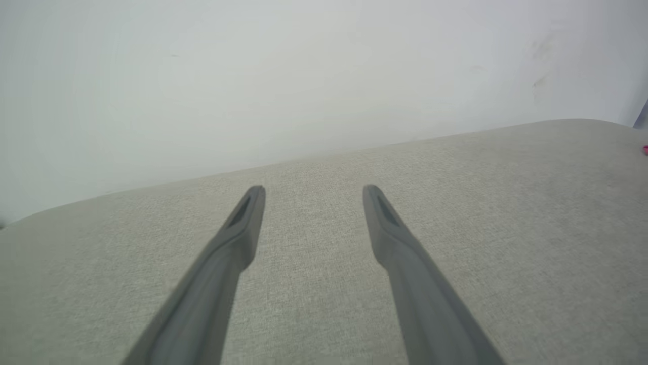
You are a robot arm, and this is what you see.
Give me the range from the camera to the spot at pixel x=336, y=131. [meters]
0.583 meters
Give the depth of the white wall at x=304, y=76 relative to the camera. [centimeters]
50.9 centimeters
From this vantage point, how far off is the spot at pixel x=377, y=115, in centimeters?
58.3 centimeters
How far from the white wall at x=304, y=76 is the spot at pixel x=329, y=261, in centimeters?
40.7 centimeters
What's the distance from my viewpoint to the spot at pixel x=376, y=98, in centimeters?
56.3 centimeters
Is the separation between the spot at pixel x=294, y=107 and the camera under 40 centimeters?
no
